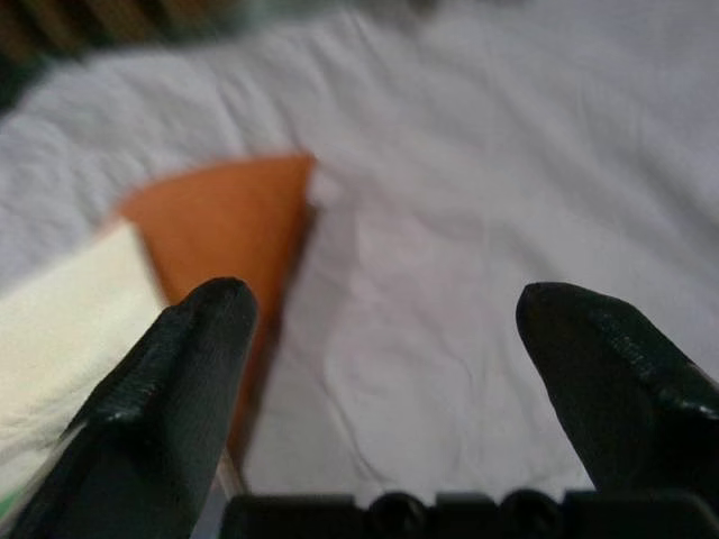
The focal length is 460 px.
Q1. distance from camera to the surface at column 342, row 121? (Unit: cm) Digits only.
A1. 56

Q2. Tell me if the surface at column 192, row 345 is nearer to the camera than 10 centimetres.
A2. yes

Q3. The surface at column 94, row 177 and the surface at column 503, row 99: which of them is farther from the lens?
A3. surface at column 94, row 177

